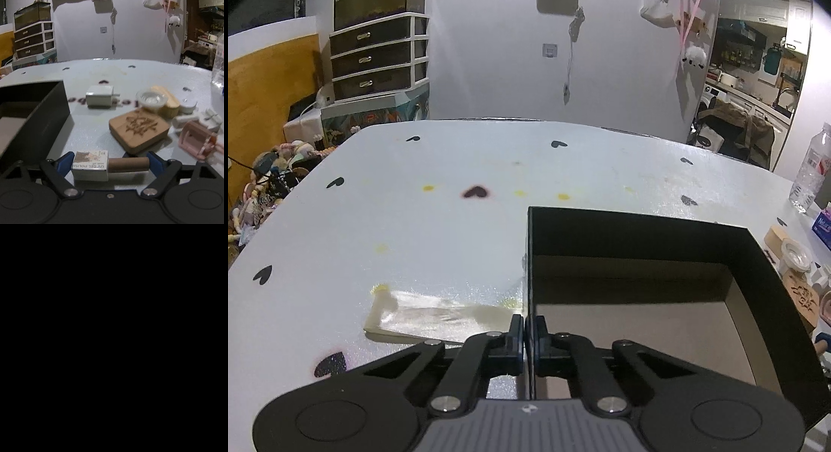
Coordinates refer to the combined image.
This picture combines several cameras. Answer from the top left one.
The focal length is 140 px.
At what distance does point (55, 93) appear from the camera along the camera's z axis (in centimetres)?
19.3

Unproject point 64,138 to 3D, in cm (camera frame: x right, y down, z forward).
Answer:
(-7.7, 4.2, 20.4)

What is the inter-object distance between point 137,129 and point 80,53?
3.862ft

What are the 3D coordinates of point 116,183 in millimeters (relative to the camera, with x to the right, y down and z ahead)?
(5, 83, 141)

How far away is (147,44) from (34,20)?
992mm

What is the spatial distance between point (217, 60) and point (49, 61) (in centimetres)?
122.7

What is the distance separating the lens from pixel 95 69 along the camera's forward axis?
1.566 ft

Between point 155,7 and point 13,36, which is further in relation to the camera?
point 13,36

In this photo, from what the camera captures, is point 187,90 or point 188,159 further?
point 187,90

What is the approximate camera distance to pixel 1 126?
0.744 ft

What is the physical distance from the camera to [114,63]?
0.53 meters

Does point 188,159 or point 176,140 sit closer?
point 188,159

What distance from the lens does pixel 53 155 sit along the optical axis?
0.574 feet

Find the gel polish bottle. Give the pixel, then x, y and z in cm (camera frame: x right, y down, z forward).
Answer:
(90,161), at (-2.0, 4.7, 12.0)

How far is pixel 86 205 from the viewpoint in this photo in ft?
0.15

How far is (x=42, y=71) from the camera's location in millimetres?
524

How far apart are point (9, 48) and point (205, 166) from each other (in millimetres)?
1707

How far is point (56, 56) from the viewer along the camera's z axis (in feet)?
3.90
